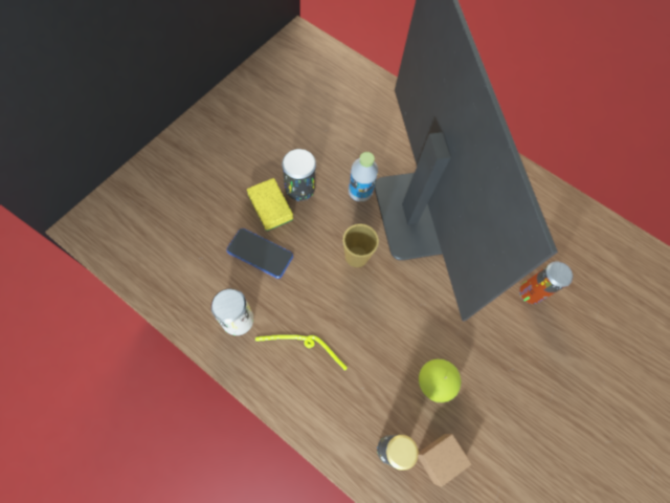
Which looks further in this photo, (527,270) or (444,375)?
(444,375)

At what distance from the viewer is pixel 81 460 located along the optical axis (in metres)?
1.529

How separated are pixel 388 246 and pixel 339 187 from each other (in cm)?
19.3

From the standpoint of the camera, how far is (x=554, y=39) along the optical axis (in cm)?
238.5

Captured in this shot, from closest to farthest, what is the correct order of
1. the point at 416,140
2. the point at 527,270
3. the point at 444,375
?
the point at 527,270 → the point at 444,375 → the point at 416,140

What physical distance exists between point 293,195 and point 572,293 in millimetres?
673

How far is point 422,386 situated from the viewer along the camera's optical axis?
87.8 centimetres

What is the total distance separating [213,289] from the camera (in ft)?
3.215

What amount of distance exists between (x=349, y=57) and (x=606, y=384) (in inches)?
40.28

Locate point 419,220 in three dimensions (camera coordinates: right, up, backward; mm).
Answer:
(198, 73, -1057)

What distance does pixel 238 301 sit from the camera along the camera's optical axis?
2.782 ft

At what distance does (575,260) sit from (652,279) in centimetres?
18.0

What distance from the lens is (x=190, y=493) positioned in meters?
1.508

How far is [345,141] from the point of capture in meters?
1.143

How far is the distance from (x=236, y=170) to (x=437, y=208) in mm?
496

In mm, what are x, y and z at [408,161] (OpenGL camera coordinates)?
(186, 225, -1129)

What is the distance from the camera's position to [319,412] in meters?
0.895

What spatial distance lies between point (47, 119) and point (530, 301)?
1044mm

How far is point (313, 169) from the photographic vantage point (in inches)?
38.67

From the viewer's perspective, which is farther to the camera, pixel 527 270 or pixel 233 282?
pixel 233 282

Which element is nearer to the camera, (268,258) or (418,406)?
(418,406)

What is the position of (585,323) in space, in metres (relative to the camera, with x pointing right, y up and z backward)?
(0.553, -0.158, -0.992)

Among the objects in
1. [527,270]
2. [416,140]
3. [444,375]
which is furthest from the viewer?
[416,140]
